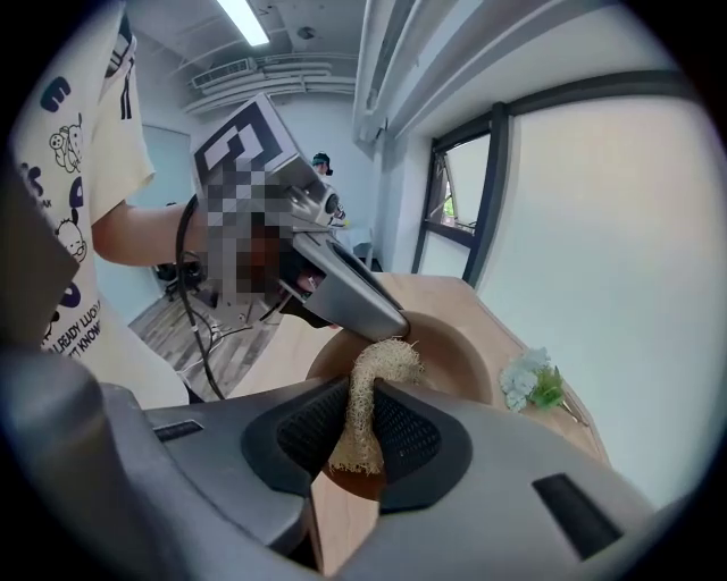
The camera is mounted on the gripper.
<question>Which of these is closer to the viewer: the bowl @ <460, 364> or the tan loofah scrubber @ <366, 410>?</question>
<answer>The tan loofah scrubber</answer>
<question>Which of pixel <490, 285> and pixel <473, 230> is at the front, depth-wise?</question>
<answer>Pixel <490, 285></answer>
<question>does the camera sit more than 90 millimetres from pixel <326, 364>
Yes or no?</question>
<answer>Yes</answer>
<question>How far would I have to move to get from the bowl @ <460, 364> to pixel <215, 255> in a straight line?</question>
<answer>197 millimetres</answer>
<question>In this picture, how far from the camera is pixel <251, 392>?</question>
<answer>243 millimetres</answer>
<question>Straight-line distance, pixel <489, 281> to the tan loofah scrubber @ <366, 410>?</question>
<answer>1149 millimetres</answer>
